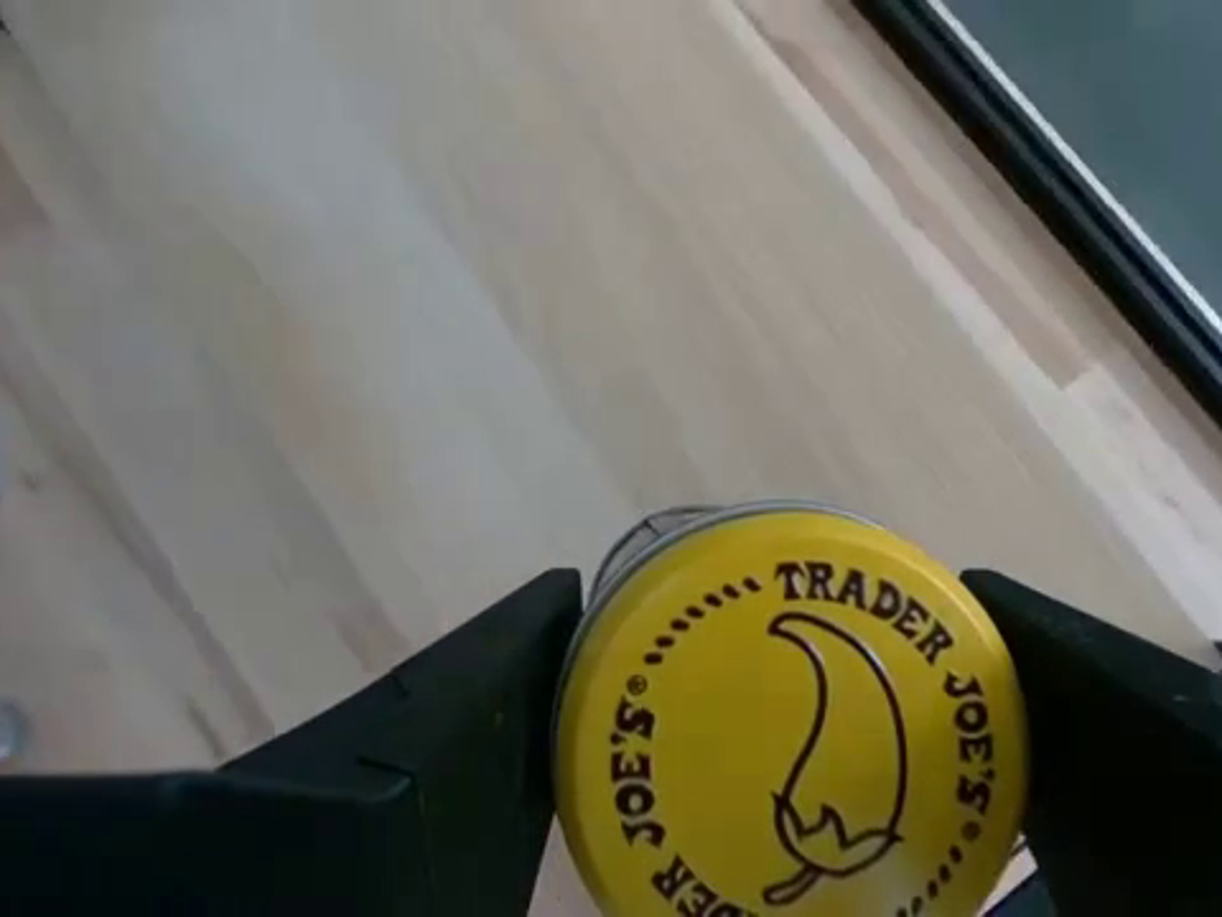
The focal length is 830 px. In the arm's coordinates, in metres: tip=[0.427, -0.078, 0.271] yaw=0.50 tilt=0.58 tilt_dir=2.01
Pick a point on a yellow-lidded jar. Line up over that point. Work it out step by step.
Yellow-lidded jar: at (790, 714)
Going straight down, the gripper lands at: (779, 602)
Error right in the picture ≈ -0.002 m
Error up in the picture ≈ -0.012 m
Picture right, in the arm's axes = (cos(yaw), sin(yaw)) = (cos(0.50), sin(0.50)) = (0.878, 0.479)
Picture up, in the arm's axes = (-sin(yaw), cos(yaw)) = (-0.479, 0.878)
Move = error right * picture right + error up * picture up = -0.002 * (0.878, 0.479) + (-0.012) * (-0.479, 0.878) = (0.004, -0.011) m
New position = tip + move = (0.427, -0.078) + (0.004, -0.011) = (0.431, -0.089) m
Distance to move = sqrt(0.004^2 + (-0.011)^2) = 0.012 m
Lined up before the move (within 0.02 m)? 0.012 < 0.02, so yes
